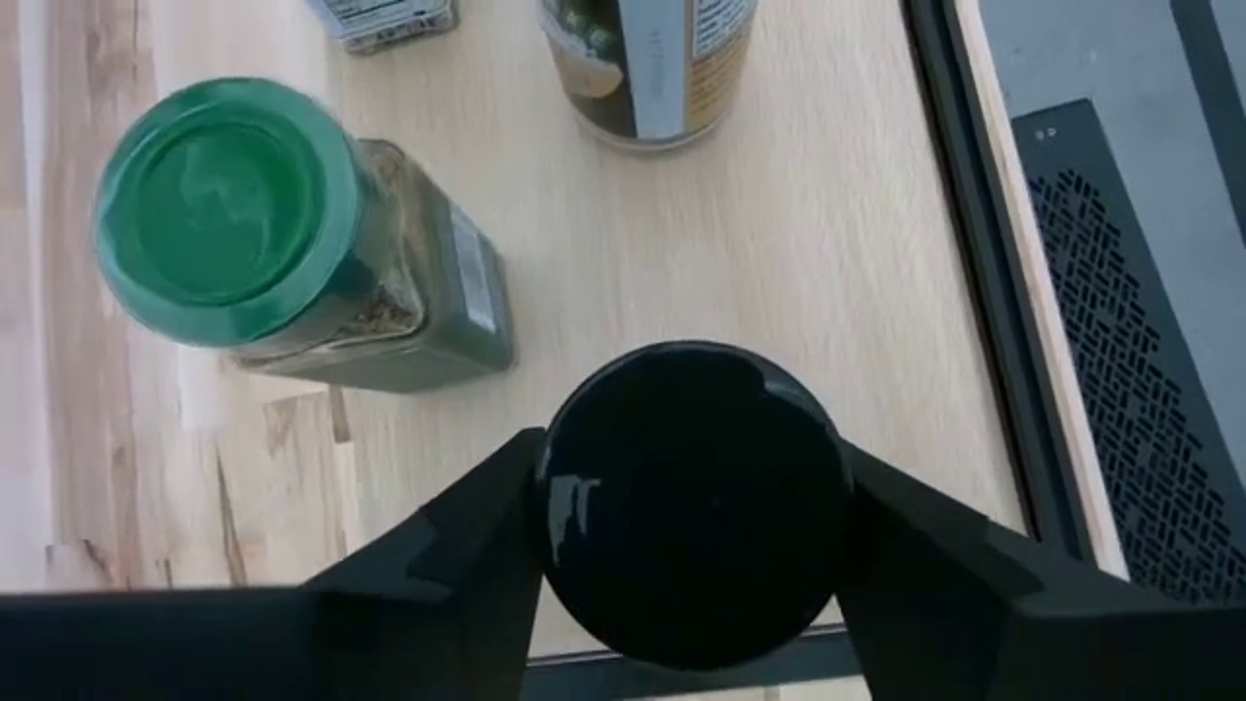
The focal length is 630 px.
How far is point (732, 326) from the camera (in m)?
0.198
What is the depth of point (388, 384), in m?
0.170
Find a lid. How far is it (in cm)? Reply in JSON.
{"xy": [230, 197], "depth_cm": 9.9}
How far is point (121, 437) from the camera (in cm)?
36.5
